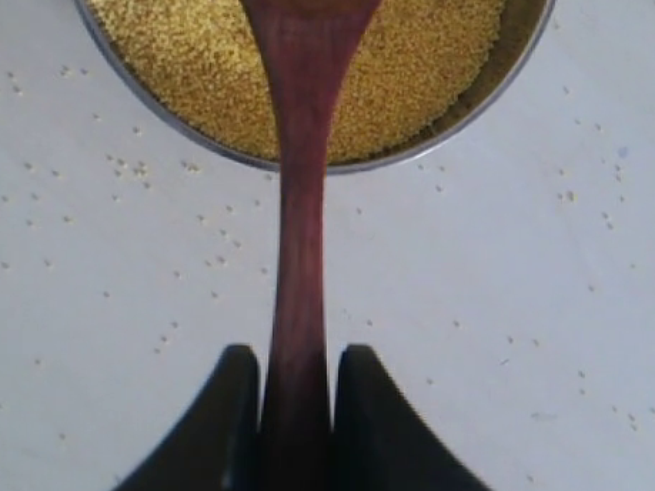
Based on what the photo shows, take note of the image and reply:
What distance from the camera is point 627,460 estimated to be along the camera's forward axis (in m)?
0.290

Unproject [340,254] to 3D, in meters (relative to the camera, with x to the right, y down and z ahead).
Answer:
(0.005, 0.003, 0.261)

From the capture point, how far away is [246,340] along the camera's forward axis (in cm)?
25.8

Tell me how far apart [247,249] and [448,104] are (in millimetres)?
89

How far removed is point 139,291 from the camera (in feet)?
0.817

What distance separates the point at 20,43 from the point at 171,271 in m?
0.094

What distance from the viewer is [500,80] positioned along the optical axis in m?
0.200

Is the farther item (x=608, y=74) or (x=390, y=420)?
(x=608, y=74)

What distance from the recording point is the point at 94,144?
0.242m

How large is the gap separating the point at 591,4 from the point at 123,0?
177 millimetres

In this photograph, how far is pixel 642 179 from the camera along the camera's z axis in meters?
0.280

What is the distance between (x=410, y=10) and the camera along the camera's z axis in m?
0.212

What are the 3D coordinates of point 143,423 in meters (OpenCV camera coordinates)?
(-0.066, 0.063, 0.254)

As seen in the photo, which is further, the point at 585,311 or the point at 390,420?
the point at 585,311

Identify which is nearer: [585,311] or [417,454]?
[417,454]

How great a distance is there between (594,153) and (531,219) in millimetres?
35

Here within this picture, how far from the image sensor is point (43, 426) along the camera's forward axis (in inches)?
9.76

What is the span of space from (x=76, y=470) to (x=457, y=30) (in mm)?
197

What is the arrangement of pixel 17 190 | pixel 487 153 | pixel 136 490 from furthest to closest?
1. pixel 487 153
2. pixel 17 190
3. pixel 136 490

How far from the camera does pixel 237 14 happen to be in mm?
200

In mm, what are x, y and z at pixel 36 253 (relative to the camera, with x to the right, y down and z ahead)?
(-101, 3, 242)

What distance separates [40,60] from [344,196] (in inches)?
4.58

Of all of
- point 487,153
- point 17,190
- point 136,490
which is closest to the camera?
point 136,490
